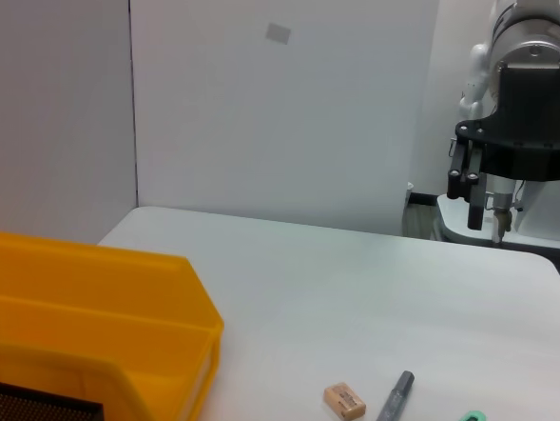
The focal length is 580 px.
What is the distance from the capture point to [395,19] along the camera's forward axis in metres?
0.74

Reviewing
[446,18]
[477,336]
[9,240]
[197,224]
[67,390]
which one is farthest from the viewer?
[446,18]

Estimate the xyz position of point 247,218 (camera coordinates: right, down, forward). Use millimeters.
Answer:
(-48, 12, 861)

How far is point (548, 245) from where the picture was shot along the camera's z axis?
1967 mm

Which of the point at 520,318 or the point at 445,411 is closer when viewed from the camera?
the point at 445,411

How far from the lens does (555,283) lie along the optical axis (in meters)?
0.73

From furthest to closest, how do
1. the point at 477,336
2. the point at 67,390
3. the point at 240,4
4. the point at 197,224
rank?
the point at 197,224
the point at 240,4
the point at 477,336
the point at 67,390

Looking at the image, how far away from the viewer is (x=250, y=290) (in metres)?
0.67

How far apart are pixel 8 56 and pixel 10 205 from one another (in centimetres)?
13.5

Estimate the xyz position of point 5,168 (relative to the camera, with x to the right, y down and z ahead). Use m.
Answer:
(-0.249, -0.038, 0.530)

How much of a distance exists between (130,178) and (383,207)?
37.2 centimetres

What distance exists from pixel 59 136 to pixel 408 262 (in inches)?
17.76

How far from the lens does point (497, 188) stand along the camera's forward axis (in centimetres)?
193.2

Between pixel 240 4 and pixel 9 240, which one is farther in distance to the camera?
pixel 240 4

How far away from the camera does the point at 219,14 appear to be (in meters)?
0.75

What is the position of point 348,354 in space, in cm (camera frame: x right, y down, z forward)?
(6.7, 14.2, 57.1)

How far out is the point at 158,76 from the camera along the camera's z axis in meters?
0.79

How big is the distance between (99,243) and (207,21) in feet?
1.05

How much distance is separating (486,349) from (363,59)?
39.4cm

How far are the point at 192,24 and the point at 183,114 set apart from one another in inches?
4.84

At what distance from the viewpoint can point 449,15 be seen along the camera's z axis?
2.56 meters

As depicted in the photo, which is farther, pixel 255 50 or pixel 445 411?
pixel 255 50

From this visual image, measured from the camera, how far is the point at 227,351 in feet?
1.85
